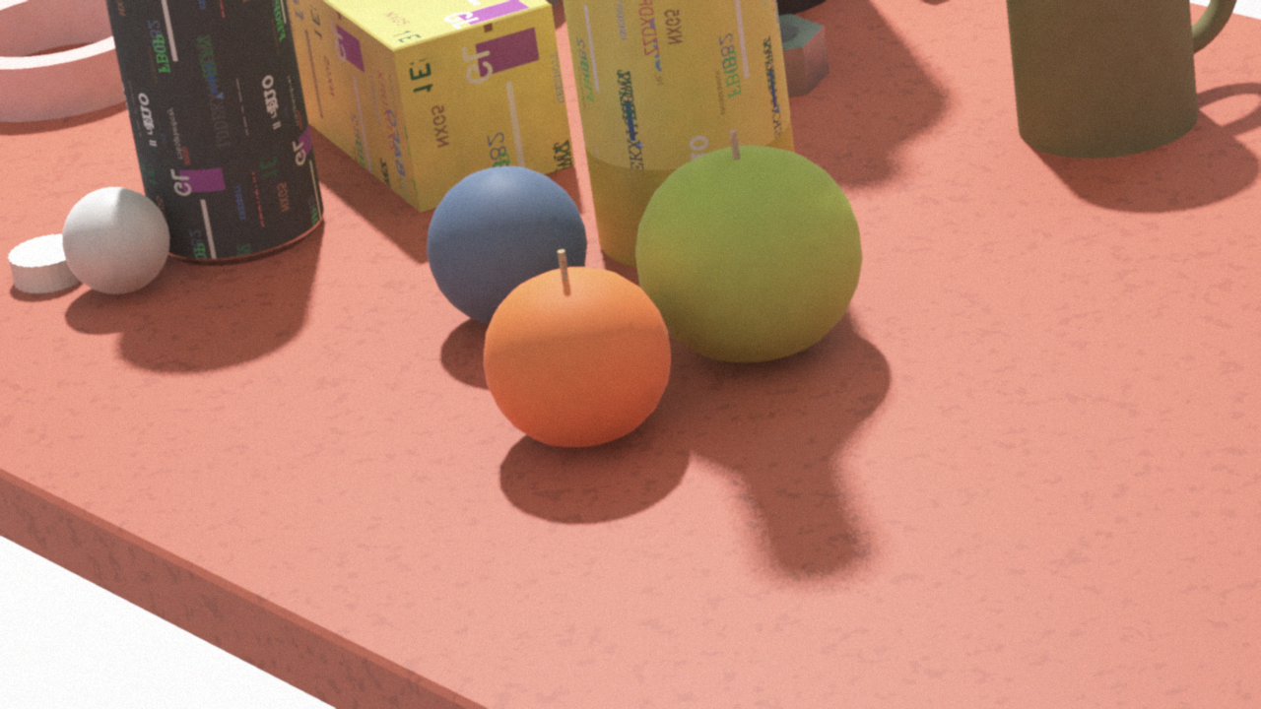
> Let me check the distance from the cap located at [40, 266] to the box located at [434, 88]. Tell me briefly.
Somewhere around 0.5 feet.
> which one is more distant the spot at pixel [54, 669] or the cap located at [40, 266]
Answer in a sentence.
The spot at pixel [54, 669] is farther.
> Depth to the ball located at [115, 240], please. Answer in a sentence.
Its depth is about 4.7 feet.
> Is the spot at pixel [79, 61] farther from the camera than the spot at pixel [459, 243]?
Yep.
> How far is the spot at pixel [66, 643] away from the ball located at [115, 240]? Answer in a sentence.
I get 3.8 feet.
